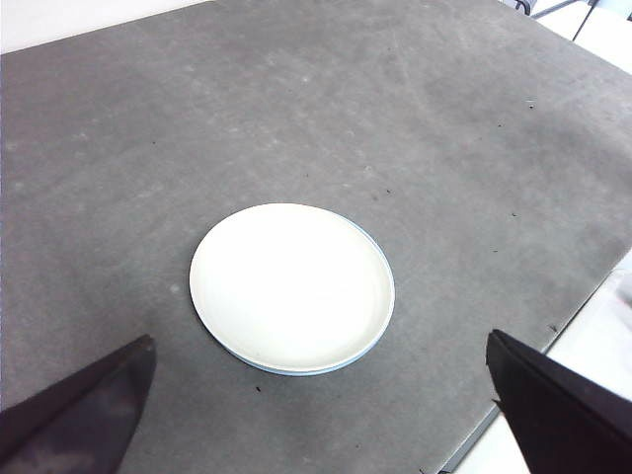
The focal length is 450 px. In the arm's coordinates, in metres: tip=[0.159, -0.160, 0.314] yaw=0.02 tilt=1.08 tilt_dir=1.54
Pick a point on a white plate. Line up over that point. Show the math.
White plate: pixel (292, 288)
Spot straight below the gripper: below the picture
Error right in the picture ≈ -0.008 m
Error up in the picture ≈ 0.215 m
Picture right, in the arm's axes = (cos(yaw), sin(yaw)) = (cos(0.02), sin(0.02)) = (1.000, 0.020)
Picture up, in the arm's axes = (-sin(yaw), cos(yaw)) = (-0.020, 1.000)
Move = error right × picture right + error up × picture up = -0.008 × (1.000, 0.020) + 0.215 × (-0.020, 1.000) = (-0.012, 0.215) m
New position = tip + move = (0.159, -0.160) + (-0.012, 0.215) = (0.147, 0.055) m
Distance to move = √((-0.012)² + 0.215²) = 0.215 m
Already lined up (within 0.02 m)? 0.215 ≥ 0.02, so no
